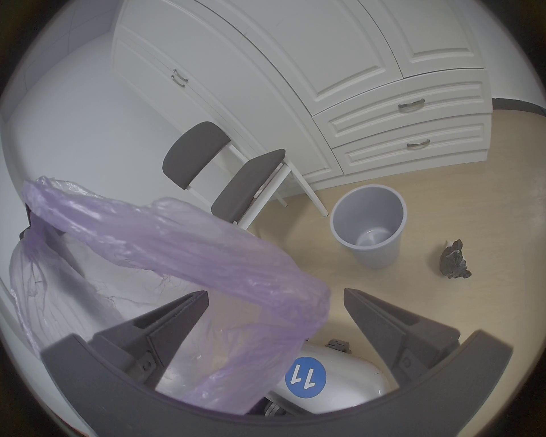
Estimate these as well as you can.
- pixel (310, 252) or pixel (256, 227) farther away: pixel (256, 227)
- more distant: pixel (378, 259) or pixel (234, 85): pixel (234, 85)
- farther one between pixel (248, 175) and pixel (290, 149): pixel (290, 149)
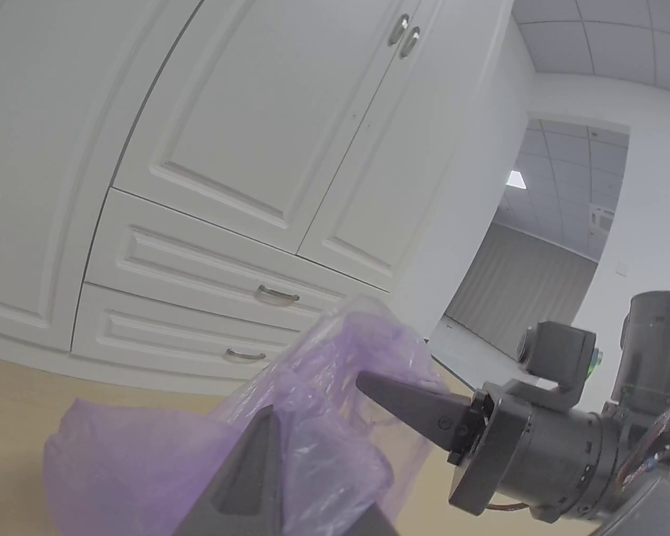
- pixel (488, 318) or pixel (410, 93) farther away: pixel (488, 318)
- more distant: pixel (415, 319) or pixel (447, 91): pixel (415, 319)
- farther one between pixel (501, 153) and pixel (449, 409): pixel (501, 153)
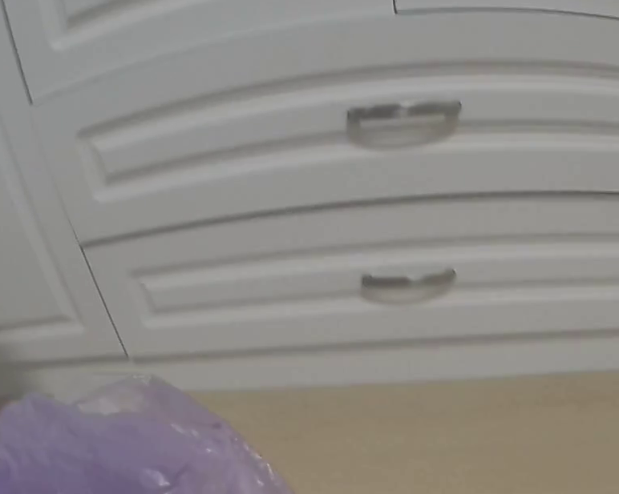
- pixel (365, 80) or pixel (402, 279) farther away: pixel (402, 279)
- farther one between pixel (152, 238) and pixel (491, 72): pixel (152, 238)
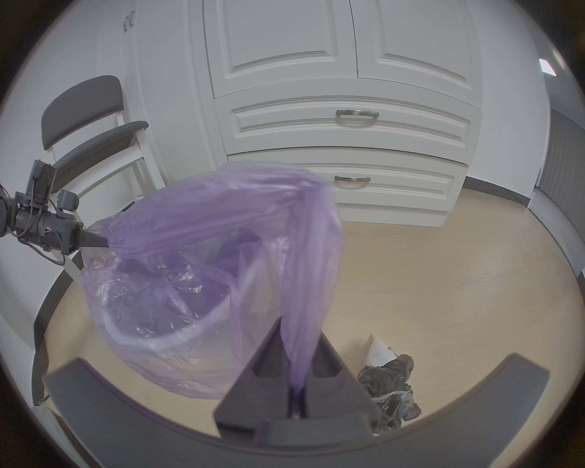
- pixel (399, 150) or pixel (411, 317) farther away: pixel (399, 150)
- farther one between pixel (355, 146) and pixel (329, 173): pixel (329, 173)
